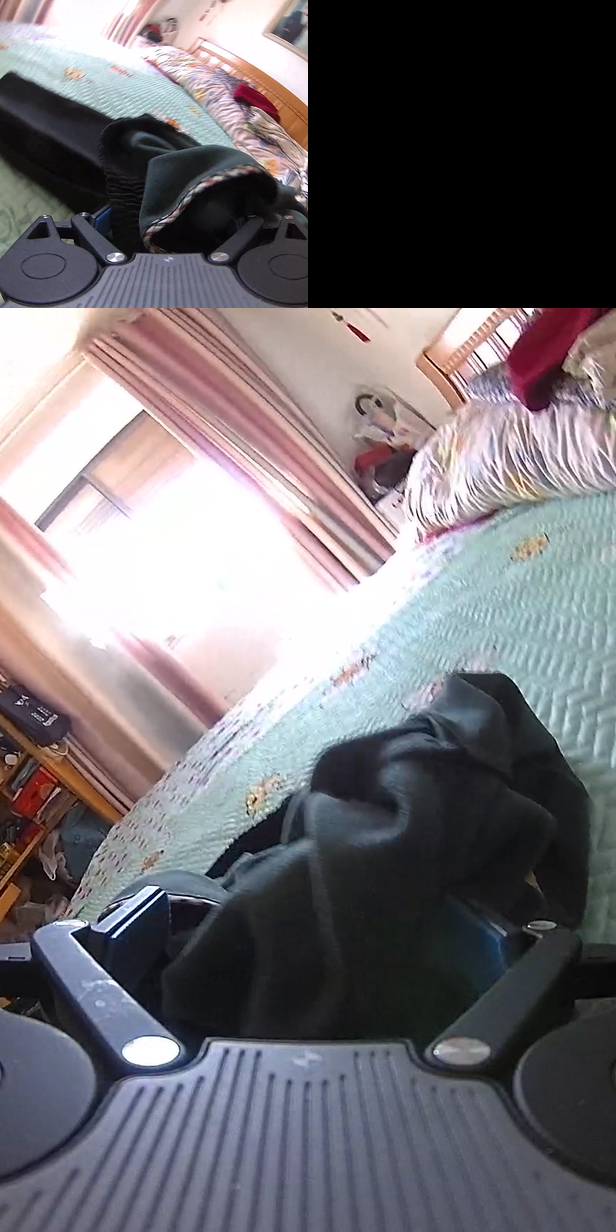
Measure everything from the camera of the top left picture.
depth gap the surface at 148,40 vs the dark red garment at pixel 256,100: 1.193 m
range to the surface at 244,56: 1.380 m
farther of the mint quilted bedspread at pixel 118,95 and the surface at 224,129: The surface at 224,129
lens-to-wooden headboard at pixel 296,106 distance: 0.938 m
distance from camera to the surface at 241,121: 0.767 m
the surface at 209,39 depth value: 1.697 m
